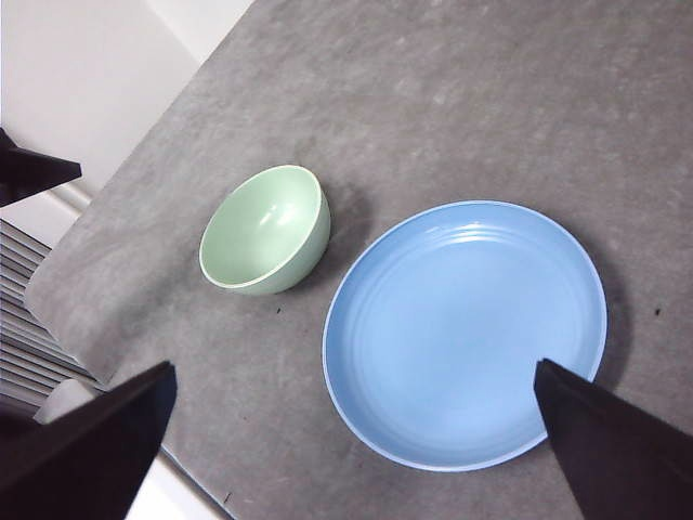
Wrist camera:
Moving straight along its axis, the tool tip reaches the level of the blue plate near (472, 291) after 222 mm.
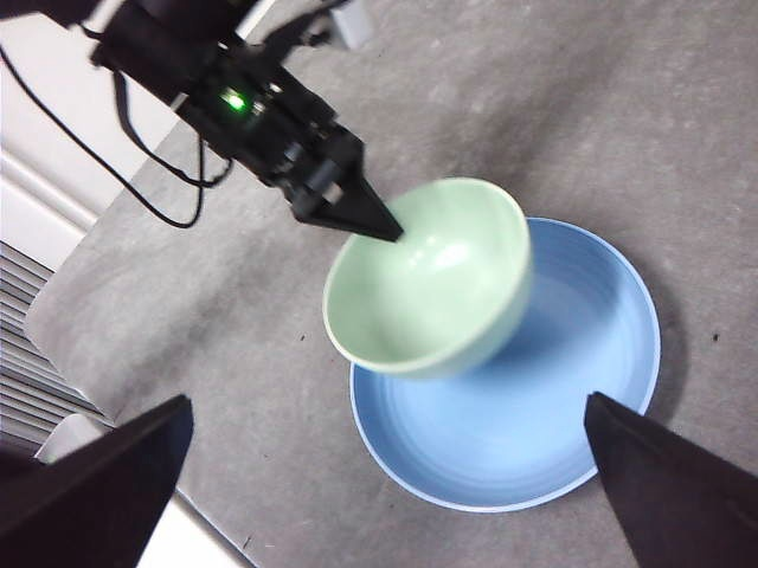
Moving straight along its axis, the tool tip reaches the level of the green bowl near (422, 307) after 237 mm.
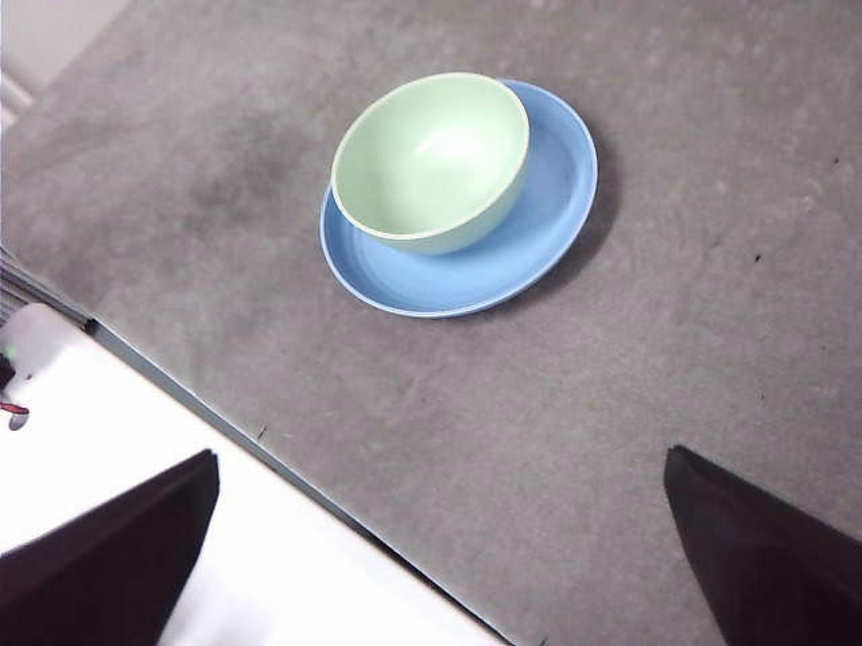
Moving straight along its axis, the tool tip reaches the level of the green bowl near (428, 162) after 356 mm.
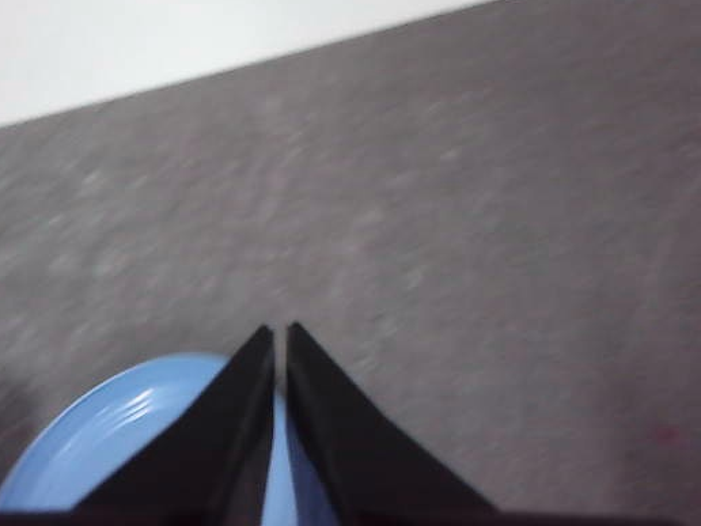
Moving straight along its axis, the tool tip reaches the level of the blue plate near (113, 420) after 224 mm.
